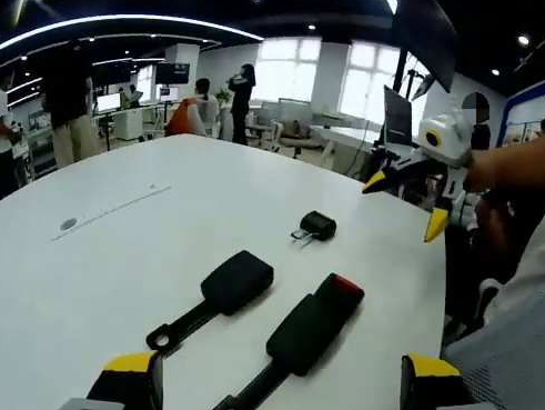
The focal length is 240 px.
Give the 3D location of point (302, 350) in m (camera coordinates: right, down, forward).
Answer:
(0.025, 0.122, 0.171)

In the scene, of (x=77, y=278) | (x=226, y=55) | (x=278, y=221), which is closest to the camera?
(x=77, y=278)

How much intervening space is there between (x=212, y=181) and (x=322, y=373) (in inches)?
18.34

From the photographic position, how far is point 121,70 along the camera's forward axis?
4409 mm

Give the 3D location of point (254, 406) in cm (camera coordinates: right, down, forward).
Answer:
(-1.6, 15.7, 13.5)

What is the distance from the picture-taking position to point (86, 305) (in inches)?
7.42

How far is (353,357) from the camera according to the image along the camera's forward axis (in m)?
0.188

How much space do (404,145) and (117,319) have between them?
1124 millimetres

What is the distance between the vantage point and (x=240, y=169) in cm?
64.5

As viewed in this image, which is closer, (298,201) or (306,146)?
(298,201)

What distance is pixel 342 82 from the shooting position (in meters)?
4.013

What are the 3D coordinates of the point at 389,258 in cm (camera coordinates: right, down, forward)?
(19.6, 8.4, 35.3)

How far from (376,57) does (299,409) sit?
509.8 cm

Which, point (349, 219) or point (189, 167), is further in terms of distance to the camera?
point (189, 167)

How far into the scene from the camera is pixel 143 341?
0.173m

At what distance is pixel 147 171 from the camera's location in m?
0.575

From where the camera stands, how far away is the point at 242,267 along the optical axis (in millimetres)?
252

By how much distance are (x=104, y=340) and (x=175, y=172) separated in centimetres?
47.5

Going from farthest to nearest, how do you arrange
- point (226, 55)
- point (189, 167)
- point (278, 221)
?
1. point (226, 55)
2. point (189, 167)
3. point (278, 221)

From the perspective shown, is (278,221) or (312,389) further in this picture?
(278,221)

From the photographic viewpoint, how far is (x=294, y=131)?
351.1 cm

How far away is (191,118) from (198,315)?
2.397 meters

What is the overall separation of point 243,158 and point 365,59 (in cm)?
449.0
